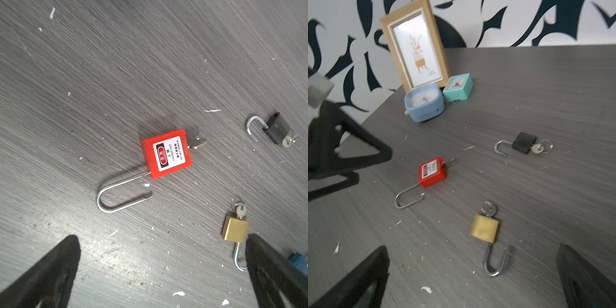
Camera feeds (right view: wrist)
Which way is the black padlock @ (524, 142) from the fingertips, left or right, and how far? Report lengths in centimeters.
right by 8.5
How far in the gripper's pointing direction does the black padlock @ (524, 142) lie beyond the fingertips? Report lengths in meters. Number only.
0.200
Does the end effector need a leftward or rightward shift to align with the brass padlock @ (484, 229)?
right
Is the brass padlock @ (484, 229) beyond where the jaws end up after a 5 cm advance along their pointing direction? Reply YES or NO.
YES.
